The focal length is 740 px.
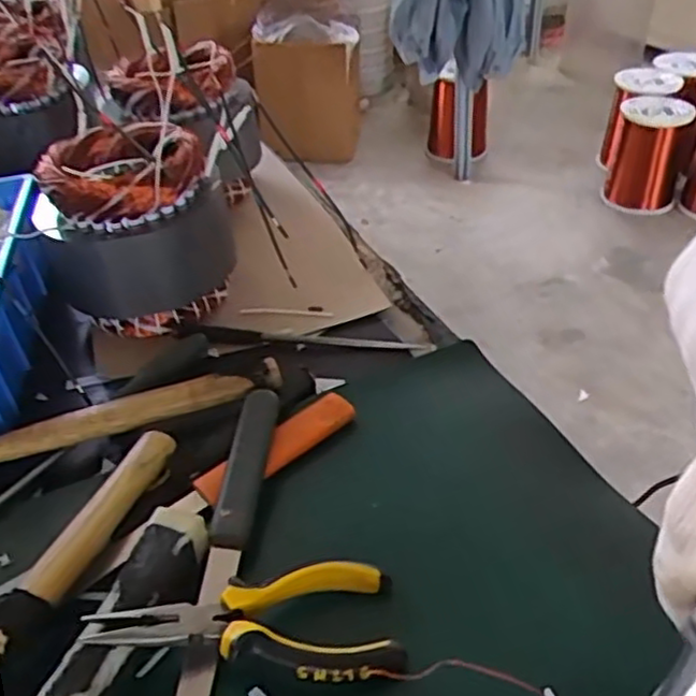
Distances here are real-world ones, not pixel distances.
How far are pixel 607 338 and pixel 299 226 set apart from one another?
125.8cm

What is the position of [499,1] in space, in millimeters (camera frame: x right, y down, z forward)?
(465, -1059, 2275)

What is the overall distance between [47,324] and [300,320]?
0.796ft

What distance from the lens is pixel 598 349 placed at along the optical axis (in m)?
1.830

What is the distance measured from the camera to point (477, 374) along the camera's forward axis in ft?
1.774

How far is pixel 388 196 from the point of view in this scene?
2822 millimetres

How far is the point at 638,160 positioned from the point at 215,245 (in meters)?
2.179

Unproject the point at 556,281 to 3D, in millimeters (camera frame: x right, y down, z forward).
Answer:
(594, -188, 2105)

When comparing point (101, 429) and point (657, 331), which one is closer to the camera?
point (101, 429)

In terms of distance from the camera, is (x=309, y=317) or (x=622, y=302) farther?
(x=622, y=302)

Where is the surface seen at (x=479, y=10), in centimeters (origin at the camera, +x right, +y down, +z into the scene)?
(40.0, -102.7, 226.2)

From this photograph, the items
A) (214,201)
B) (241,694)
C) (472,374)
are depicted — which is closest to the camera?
(241,694)

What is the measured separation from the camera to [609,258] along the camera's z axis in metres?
2.236

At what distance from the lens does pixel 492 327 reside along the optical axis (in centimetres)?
195.3

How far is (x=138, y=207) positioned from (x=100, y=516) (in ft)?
0.791

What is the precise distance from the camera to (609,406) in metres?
1.662

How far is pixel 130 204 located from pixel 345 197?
2395 mm

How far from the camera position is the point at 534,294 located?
80.51 inches

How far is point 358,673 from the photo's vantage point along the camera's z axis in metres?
0.358

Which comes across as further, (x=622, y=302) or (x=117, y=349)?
(x=622, y=302)

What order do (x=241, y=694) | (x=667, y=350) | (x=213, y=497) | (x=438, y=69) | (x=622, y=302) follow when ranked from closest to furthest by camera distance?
(x=241, y=694) < (x=213, y=497) < (x=667, y=350) < (x=622, y=302) < (x=438, y=69)

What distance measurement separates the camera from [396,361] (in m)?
0.567

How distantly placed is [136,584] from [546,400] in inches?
56.36
